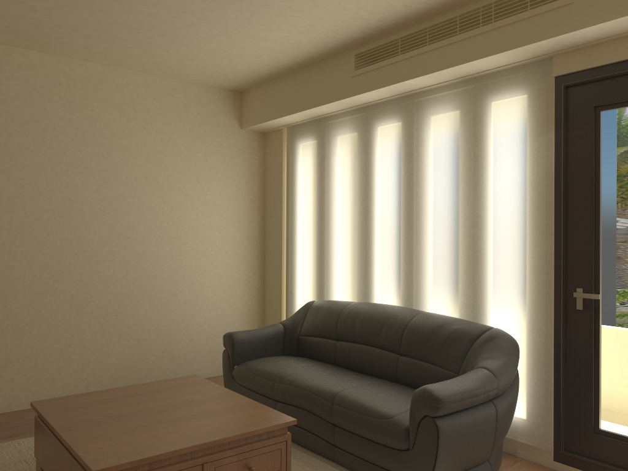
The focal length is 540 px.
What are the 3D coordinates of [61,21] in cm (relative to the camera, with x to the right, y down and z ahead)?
(-184, -155, 395)

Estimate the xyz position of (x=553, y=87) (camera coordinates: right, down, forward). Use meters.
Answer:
(1.51, -0.93, 3.43)

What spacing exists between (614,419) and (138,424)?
2692mm

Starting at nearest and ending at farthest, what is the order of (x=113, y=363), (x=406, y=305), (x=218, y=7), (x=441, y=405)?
(x=441, y=405)
(x=218, y=7)
(x=406, y=305)
(x=113, y=363)

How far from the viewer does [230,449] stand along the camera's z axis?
2656mm

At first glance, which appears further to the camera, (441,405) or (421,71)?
(421,71)

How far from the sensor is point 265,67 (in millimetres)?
4988

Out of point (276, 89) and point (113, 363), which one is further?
point (276, 89)

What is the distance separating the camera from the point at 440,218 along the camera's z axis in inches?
161

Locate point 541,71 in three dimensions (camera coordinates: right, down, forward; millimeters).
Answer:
(1455, -1048, 3474)

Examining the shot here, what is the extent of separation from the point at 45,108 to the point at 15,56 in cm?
45

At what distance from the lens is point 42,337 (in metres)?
4.62

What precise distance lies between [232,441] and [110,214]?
9.77ft

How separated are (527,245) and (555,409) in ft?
3.41

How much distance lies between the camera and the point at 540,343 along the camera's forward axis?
3.47 m

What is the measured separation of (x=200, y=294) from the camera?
218 inches

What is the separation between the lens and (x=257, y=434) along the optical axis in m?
2.76

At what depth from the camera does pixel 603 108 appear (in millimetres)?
3231

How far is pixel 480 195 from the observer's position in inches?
151

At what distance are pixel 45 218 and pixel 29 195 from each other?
228 mm

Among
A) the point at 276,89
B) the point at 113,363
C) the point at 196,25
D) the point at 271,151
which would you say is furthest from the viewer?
the point at 271,151

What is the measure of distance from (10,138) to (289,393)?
121 inches

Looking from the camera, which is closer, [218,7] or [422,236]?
[218,7]
